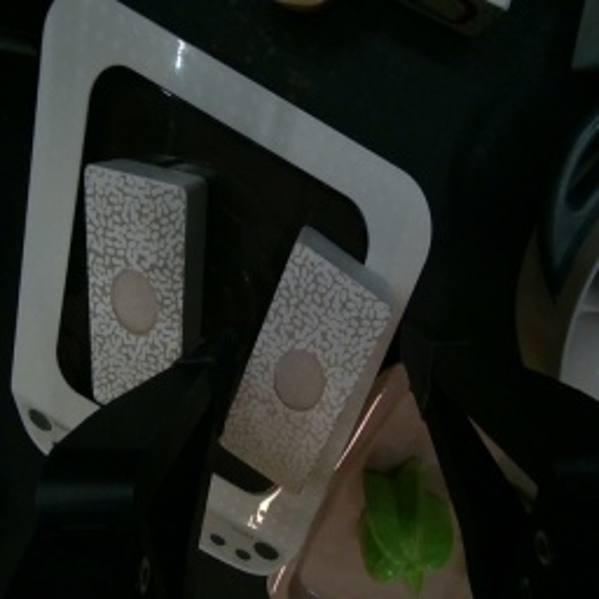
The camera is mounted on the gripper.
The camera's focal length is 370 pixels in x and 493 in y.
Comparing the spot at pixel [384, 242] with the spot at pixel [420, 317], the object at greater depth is the spot at pixel [420, 317].
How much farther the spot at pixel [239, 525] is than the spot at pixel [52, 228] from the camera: three centimetres.
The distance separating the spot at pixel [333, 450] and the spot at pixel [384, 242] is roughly seven centimetres.
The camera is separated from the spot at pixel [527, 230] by fifteen centimetres.
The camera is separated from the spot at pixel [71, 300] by sixteen centimetres.
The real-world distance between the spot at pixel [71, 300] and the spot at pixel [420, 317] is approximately sixteen centimetres.
